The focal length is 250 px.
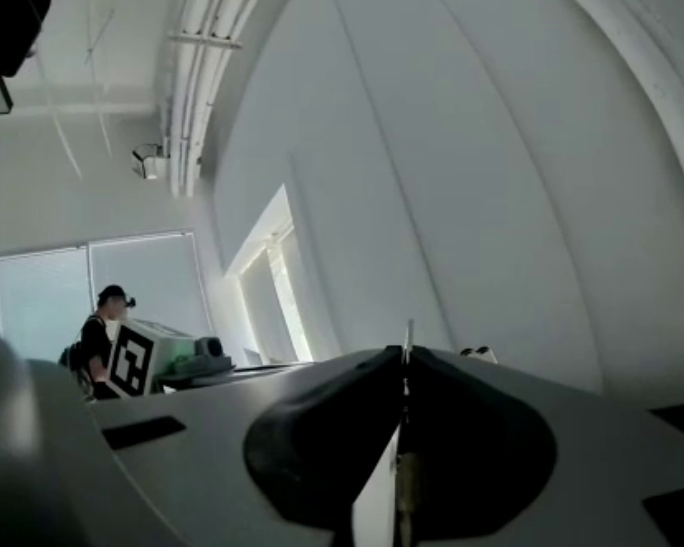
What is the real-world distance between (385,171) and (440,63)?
0.288 meters

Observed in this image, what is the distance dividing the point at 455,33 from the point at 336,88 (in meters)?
0.439

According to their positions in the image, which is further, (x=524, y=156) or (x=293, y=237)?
(x=293, y=237)

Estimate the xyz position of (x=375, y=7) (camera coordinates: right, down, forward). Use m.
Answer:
(0.049, -0.747, 0.467)

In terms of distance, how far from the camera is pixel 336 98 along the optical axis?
687mm

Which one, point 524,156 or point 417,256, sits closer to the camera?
point 524,156

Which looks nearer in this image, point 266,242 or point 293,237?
point 293,237

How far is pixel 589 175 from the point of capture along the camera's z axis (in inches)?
9.35

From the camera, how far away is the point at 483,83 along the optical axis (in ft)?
1.066

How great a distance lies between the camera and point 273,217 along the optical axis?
1.424 meters

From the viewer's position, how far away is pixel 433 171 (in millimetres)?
471

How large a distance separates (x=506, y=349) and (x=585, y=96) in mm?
486

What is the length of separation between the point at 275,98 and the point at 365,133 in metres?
0.781

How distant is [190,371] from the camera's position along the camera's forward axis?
9.28 inches

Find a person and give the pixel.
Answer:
[99, 328]

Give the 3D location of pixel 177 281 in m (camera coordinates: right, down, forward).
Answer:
(-1.895, 0.149, 2.803)

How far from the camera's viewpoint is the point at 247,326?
9.716 feet

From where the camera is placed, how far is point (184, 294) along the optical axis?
110.42 inches
